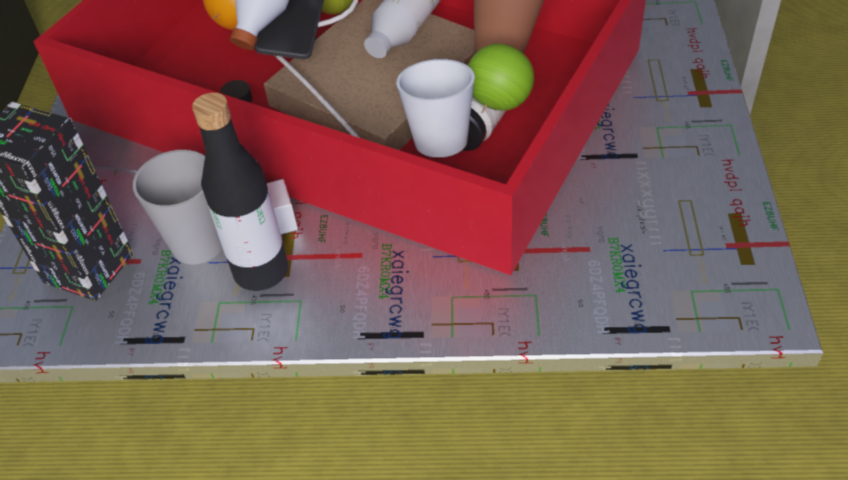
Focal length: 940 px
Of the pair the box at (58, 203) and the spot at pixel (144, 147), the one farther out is the spot at pixel (144, 147).
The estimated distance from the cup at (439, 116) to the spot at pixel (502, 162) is 13.3 cm.
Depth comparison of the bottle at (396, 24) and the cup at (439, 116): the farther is the bottle.
